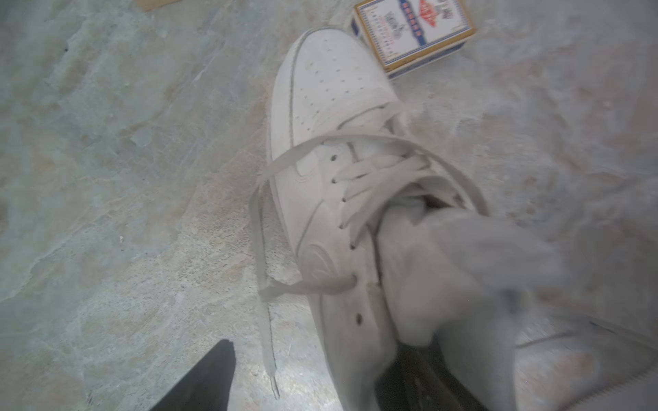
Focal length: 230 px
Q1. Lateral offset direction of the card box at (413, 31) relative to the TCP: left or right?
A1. Right

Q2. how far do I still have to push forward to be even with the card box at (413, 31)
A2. Approx. 16.2 centimeters

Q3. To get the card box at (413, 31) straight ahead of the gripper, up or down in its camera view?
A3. Up

